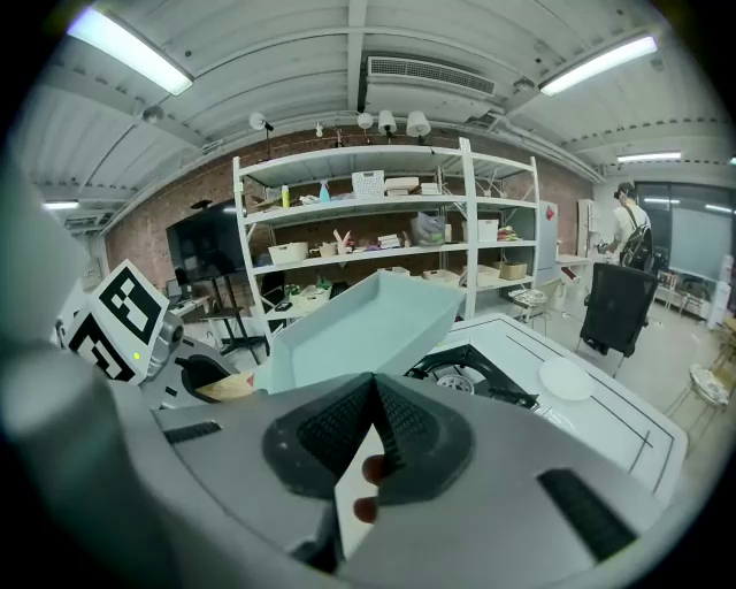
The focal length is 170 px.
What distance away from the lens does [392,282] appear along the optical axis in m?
0.264

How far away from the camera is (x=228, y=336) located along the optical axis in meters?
2.119

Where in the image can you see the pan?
(362, 328)

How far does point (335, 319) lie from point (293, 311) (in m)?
1.401

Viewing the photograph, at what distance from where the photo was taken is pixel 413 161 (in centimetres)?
144.4

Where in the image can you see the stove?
[466, 374]

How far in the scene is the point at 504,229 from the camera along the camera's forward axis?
1.555 m

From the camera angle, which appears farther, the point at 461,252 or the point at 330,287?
the point at 461,252

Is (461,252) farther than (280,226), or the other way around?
(461,252)

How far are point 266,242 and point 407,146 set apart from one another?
72.28 inches

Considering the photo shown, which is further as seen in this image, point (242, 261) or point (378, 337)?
point (242, 261)

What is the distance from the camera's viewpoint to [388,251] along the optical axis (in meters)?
1.418

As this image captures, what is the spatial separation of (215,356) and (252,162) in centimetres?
259.2

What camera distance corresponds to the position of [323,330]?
26.6cm

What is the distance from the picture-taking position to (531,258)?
5.576 ft

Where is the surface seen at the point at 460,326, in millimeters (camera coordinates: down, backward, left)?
(139, -641, -351)

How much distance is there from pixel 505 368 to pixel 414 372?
0.633 ft

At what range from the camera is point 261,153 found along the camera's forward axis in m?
1.608

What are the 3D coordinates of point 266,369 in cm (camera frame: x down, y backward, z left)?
(8.9, -16.9, 11.9)
